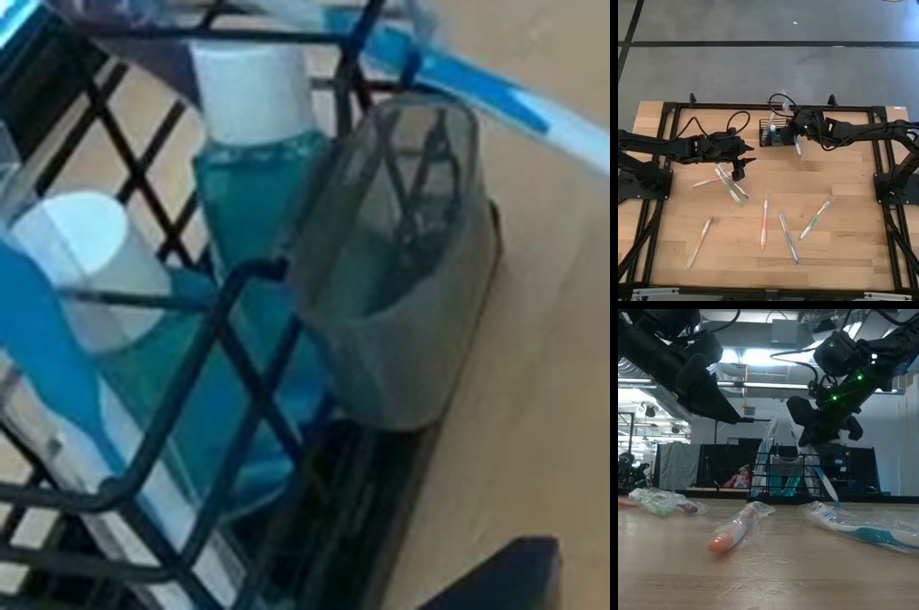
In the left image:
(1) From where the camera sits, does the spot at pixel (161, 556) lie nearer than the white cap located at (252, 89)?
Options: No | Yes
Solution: Yes
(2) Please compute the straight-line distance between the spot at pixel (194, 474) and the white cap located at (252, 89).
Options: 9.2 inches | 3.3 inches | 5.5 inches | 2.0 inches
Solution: 3.3 inches
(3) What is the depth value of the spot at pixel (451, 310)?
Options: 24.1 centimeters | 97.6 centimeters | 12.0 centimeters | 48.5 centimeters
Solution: 24.1 centimeters
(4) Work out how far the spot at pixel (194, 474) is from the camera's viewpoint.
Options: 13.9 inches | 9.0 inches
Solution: 9.0 inches
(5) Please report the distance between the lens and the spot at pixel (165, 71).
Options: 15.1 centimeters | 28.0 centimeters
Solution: 28.0 centimeters
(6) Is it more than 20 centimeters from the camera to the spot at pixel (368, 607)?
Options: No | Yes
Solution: Yes
